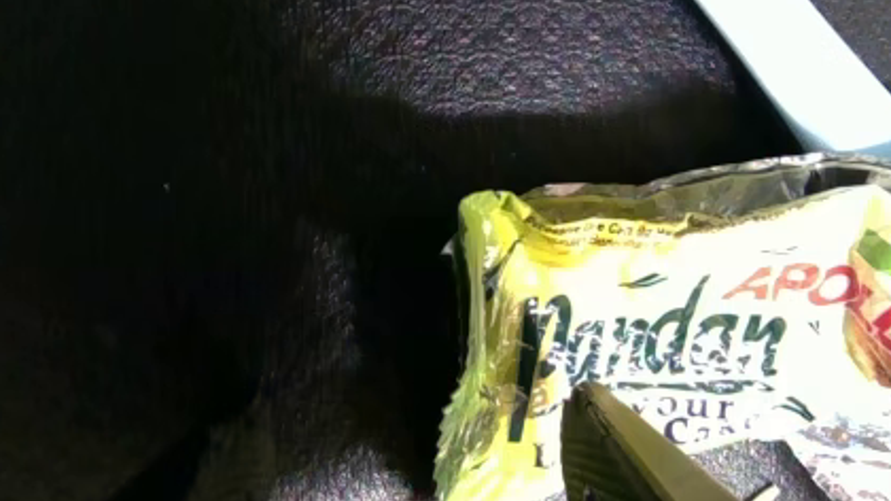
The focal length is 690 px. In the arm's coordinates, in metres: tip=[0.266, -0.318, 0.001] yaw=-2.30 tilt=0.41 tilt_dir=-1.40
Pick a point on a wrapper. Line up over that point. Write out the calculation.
Wrapper: pixel (822, 291)
Spot straight below the gripper: (399, 395)
Gap right in the picture ≈ 0.056 m
Gap up in the picture ≈ 0.018 m
Picture right, in the arm's axes = (cos(yaw), sin(yaw)) = (cos(-2.30), sin(-2.30)) = (-0.666, -0.746)
Picture up, in the arm's axes = (-sin(yaw), cos(yaw)) = (0.746, -0.666)
Move = gap right × picture right + gap up × picture up = 0.056 × (-0.666, -0.746) + 0.018 × (0.746, -0.666) = (-0.024, -0.054) m
New position = tip + move = (0.266, -0.318) + (-0.024, -0.054) = (0.242, -0.372) m
Length of the move = √((-0.024)² + (-0.054)²) = 0.059 m
Lined up before the move (within 0.02 m)? 0.059 ≥ 0.02, so no
